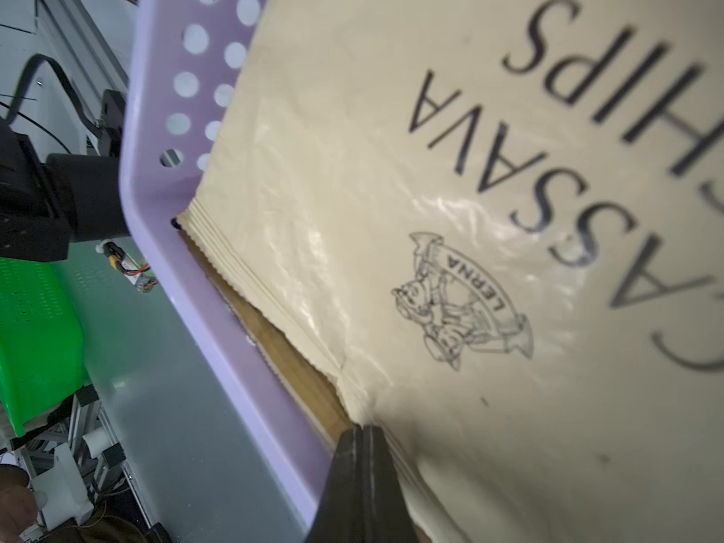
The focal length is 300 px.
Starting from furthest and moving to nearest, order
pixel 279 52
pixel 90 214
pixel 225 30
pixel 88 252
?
pixel 88 252 > pixel 90 214 > pixel 225 30 > pixel 279 52

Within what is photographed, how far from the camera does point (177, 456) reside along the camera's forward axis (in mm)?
376

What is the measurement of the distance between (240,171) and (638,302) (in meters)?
0.104

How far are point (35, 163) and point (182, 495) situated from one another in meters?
0.390

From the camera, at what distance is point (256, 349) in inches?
4.42

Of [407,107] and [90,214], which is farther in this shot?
[90,214]

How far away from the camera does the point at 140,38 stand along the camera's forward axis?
96 mm

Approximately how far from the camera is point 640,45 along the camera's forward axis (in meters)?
0.046

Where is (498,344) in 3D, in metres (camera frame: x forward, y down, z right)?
(0.061, 0.014, 0.028)

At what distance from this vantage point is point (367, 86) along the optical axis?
0.068m

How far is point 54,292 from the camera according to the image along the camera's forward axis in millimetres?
490

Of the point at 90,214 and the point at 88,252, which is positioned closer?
the point at 90,214

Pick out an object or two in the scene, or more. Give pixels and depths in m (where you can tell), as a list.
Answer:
- orange-and-cream film cassava bag (456, 187)
- lilac perforated plastic basket (145, 140): 0.114 m

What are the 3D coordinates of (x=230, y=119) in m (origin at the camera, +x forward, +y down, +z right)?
(0.098, -0.046, -0.043)

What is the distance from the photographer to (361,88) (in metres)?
0.070

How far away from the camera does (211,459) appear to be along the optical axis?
0.322m

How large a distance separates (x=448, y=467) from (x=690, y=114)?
0.079 metres

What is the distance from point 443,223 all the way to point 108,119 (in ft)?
1.199
